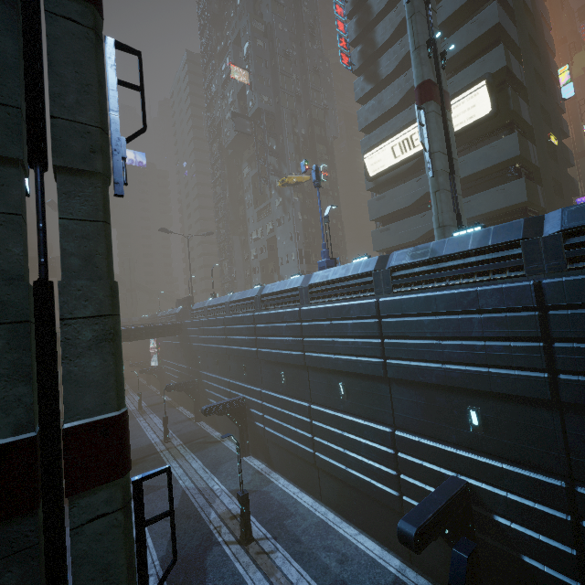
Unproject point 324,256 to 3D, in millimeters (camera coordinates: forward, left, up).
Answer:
(18469, -2049, 2280)

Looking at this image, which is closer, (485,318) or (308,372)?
(485,318)

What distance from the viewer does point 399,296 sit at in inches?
502

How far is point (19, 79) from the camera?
5.00m

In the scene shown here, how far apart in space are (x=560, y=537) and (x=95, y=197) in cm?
1509

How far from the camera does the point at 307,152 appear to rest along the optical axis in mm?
47688

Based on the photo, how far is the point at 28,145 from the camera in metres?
4.90

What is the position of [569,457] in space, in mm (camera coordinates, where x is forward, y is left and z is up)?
(8766, -8314, -4944)

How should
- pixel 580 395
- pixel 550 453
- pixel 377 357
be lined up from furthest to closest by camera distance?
pixel 377 357 → pixel 550 453 → pixel 580 395

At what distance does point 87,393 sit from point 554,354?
11859mm

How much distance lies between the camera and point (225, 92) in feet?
169

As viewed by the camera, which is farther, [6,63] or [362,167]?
[362,167]

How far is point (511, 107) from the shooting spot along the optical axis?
18.7 meters

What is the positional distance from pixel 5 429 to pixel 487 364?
12398 mm

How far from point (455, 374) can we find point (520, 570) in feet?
20.7

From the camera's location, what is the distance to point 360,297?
16.0 meters

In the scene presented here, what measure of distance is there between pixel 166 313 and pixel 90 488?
46.8m

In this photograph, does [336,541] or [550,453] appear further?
[336,541]

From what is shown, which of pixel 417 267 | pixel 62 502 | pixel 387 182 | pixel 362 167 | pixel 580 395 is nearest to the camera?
pixel 62 502

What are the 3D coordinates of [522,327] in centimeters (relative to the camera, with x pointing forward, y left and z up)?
(922, -725, -111)

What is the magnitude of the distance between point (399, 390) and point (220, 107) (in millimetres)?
57201

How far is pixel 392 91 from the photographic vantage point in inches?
1004

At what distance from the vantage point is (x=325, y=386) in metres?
17.1
